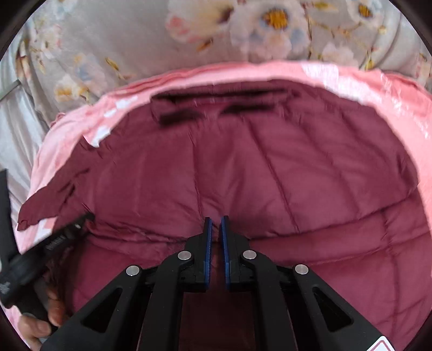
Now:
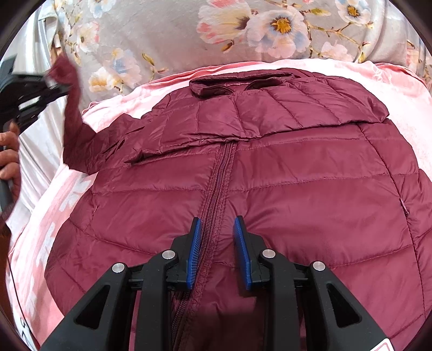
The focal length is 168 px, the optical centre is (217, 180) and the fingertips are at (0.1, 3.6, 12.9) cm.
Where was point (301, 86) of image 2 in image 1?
[303, 121]
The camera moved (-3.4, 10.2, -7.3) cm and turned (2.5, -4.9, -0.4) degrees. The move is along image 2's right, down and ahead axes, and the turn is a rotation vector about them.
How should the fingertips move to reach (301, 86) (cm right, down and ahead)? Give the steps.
Same point in image 1: (303, 121)
Lens distortion: too large to triangulate
Depth by eye ~ 22.7 cm
Right of the camera ~ 14.4 cm
Down from the camera ~ -16.2 cm
Offset = (right, down, depth) - fingertips = (14.4, -16.2, 22.7) - (0.1, 3.6, 12.9) = (14.3, -19.8, 9.8) cm
Would the fingertips close on that exact spot? no
